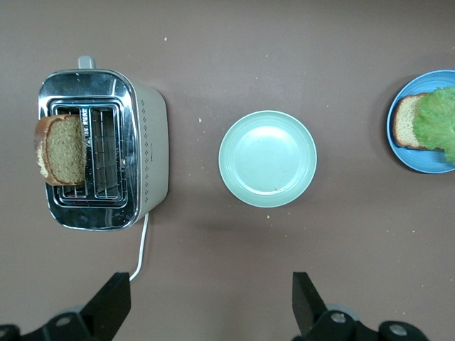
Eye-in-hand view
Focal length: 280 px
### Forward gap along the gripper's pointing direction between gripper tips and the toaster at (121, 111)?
253 millimeters

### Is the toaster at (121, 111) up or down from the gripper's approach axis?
Up

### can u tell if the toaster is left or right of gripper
Left

